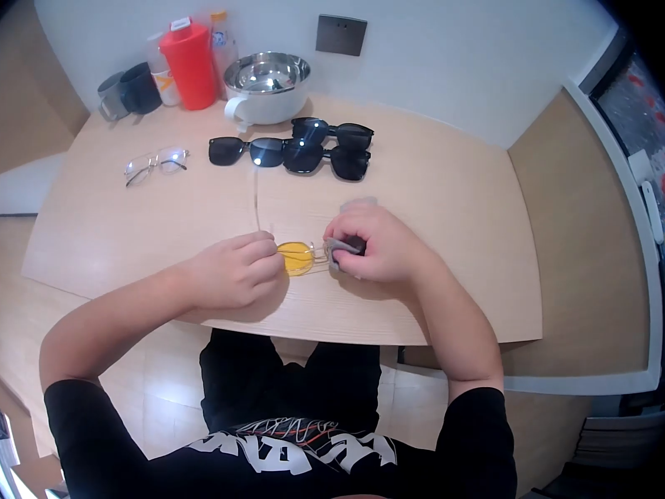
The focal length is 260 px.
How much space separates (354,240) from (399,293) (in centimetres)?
11.3

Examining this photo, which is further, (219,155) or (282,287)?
(219,155)

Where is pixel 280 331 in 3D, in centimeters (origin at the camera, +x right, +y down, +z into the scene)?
(-6.9, 10.9, 32.4)

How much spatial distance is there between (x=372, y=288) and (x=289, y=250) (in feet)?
0.431

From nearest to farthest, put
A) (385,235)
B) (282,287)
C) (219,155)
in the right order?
(385,235), (282,287), (219,155)

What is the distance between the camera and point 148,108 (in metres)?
0.406

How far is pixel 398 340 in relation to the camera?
344 millimetres

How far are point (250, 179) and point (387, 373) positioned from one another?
1.007 m

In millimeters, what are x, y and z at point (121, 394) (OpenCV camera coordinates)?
(-1081, 745, 824)

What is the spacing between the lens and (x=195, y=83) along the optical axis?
0.381 meters

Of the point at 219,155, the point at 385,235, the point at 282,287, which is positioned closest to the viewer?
the point at 385,235

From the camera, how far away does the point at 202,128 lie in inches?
15.85

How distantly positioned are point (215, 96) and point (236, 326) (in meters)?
0.467

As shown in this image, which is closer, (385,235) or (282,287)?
(385,235)

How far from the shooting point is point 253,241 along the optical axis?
273mm

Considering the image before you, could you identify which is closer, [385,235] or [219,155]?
[385,235]

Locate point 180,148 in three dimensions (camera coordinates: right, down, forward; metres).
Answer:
(-0.269, -0.190, 0.379)

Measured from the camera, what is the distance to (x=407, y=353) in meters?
1.029

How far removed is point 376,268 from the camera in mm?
284

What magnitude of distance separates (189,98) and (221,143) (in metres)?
0.171

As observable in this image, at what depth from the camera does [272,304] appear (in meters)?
0.308

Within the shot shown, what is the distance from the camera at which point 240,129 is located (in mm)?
405

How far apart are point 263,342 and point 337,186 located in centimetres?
45.3
